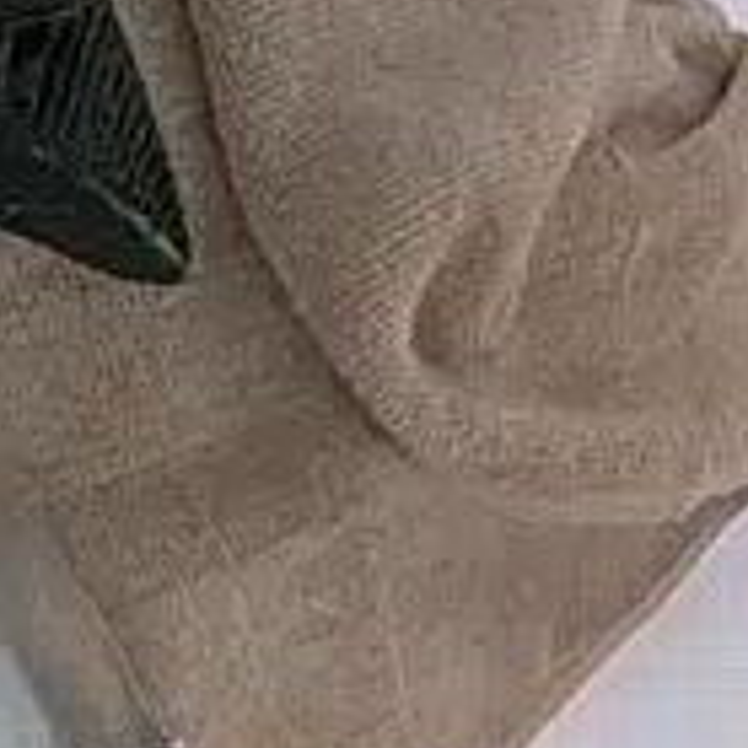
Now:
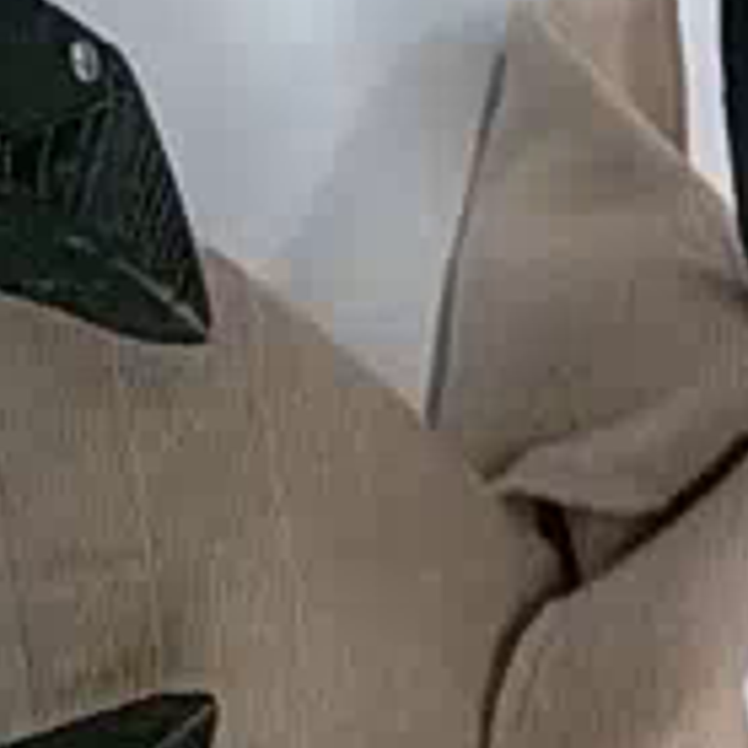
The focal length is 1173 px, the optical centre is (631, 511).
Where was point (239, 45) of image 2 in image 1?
out of view
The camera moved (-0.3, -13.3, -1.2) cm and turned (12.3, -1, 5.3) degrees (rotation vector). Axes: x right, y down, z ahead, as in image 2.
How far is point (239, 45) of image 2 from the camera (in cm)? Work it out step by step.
Same point in image 1: out of view, so can't triangulate
Estimated depth ≈ 32.1 cm
